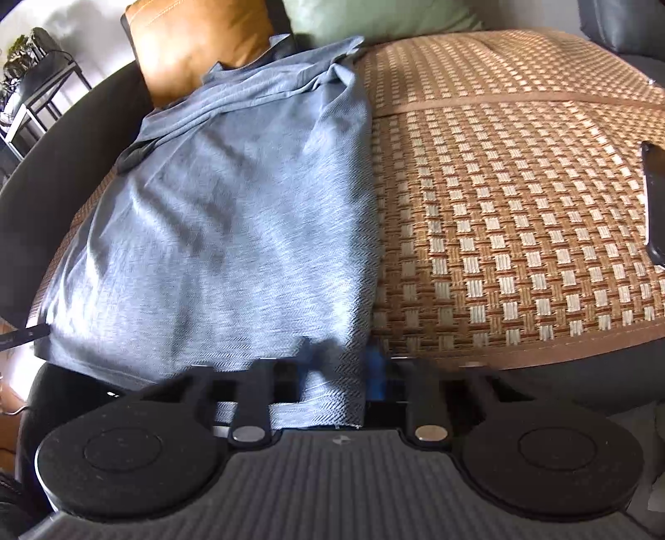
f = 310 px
Relative to the camera, point (518, 388) sits at a depth of 73 millimeters.
Relative to the camera, point (153, 396) sits at a depth of 69 millimeters.
Relative to the camera, point (251, 32) sits at a depth of 488 millimeters.
